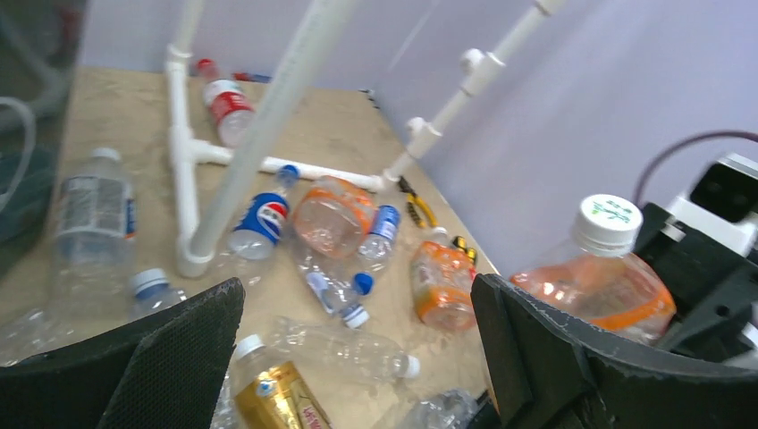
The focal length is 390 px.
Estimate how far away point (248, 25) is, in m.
0.684
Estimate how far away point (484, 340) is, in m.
0.134
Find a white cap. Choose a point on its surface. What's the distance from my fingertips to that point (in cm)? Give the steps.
Where the fingertips would meet: pixel (364, 281), depth ≈ 14.8 cm
White cap: pixel (609, 218), depth ≈ 18.7 cm
Forward = object depth − fingertip depth = 18.7 − 14.8 = 3.9 cm
Right of the fingertips ≈ 11.8 cm
Down from the fingertips ≈ -2.4 cm
Straight-line distance = √(forward² + right² + down²) = √(3.9² + 11.8² + (-2.4)²) = 12.7 cm
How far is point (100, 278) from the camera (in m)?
0.350
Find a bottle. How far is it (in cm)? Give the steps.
Location: (364, 355)
Edges: (340, 372), (352, 330)
Size in the image = √((352 − 340)² + (372 − 330)²) = 44 px
True size ≈ 5.5 cm
Distance from the camera = focal length × true size / size in the image = 390 × 5.5 / 44 = 48.8 cm
